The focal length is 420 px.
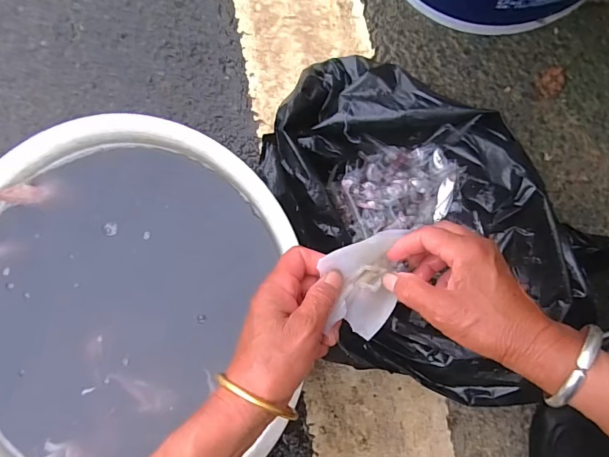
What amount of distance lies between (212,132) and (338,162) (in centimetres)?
16.3

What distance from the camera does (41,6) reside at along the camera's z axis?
570 millimetres

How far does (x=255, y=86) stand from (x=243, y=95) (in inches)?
0.70

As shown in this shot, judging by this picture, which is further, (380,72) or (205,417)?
(380,72)

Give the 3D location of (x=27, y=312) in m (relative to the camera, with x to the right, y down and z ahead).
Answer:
(-0.262, 0.080, 0.424)

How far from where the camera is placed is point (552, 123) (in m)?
0.438

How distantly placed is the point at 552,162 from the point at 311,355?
1.125ft

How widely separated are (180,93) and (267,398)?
39.3cm

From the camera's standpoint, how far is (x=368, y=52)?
1.563 ft

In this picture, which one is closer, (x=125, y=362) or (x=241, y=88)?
(x=125, y=362)

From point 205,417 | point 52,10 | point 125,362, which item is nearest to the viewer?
point 205,417

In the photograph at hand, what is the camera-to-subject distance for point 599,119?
428 millimetres

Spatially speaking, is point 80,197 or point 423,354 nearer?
point 423,354

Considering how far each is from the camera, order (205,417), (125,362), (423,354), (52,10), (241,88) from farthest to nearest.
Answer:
(52,10), (241,88), (125,362), (423,354), (205,417)

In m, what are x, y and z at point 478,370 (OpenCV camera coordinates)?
(0.149, 0.122, 0.349)

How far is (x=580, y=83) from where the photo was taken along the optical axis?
1.423 feet

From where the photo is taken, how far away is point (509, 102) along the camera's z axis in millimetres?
449

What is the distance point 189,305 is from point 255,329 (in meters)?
0.161

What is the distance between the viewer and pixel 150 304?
41.5 cm

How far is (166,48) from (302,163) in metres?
0.260

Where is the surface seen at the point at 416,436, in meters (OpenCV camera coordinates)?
(0.120, 0.222, 0.438)

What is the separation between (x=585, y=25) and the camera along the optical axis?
0.430 meters

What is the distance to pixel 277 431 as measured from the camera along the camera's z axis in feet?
1.165
